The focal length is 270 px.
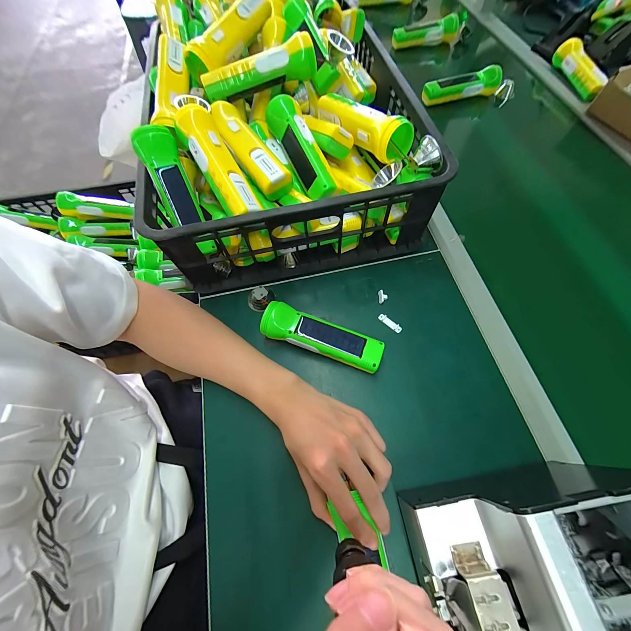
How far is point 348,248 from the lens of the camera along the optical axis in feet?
1.434

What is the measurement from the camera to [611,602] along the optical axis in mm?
173

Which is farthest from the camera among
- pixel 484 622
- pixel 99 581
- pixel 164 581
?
pixel 164 581

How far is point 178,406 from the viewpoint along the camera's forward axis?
428 mm

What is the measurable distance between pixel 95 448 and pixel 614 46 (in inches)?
52.48

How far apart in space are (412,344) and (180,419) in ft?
1.183

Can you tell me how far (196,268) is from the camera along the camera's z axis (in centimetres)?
39.1

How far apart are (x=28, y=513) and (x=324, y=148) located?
1.670ft

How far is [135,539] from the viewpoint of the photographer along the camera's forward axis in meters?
0.319

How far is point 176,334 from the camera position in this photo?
0.332 meters

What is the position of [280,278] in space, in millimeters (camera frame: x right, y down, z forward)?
(-55, -58, 434)

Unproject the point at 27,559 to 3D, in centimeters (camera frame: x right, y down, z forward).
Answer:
(-23.2, 19.7, 22.1)

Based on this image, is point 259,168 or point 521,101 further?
point 521,101

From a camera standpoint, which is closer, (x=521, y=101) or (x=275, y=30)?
(x=275, y=30)

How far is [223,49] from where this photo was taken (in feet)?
1.381

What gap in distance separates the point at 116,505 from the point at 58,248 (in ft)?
0.958

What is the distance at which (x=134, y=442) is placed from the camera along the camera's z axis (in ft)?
1.125

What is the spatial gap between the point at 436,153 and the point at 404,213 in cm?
7.9

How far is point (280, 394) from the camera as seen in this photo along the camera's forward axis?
0.311 meters

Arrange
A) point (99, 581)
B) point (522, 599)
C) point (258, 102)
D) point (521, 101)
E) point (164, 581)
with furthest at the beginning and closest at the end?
point (521, 101)
point (258, 102)
point (164, 581)
point (99, 581)
point (522, 599)

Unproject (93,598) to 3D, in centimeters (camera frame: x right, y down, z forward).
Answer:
(-21.9, 27.9, 26.9)

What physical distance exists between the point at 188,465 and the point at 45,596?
16.5 cm
